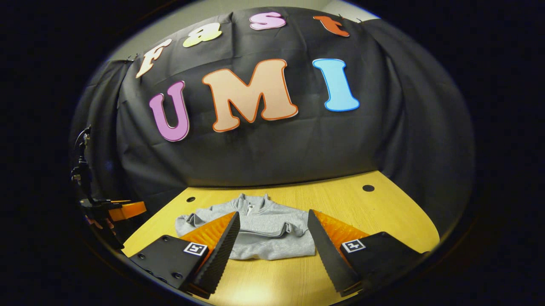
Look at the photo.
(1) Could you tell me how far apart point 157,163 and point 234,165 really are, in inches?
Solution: approximately 21 in
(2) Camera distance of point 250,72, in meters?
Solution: approximately 0.46 m
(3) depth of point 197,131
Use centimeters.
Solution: approximately 57 cm
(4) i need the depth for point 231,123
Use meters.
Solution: approximately 0.56 m
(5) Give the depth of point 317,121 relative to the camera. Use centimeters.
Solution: approximately 54 cm
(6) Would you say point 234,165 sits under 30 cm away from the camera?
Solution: no
